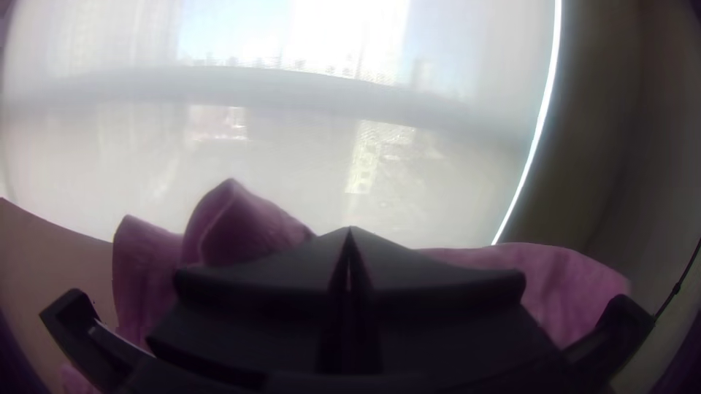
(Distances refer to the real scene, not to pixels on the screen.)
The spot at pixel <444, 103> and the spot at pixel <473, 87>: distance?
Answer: Close to 6.1 cm.
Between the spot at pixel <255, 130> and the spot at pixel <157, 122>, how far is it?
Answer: That's roughly 14.5 cm.
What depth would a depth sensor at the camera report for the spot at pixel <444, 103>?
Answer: Around 34.5 cm.
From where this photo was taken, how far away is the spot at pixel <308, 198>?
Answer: 35.2 cm.
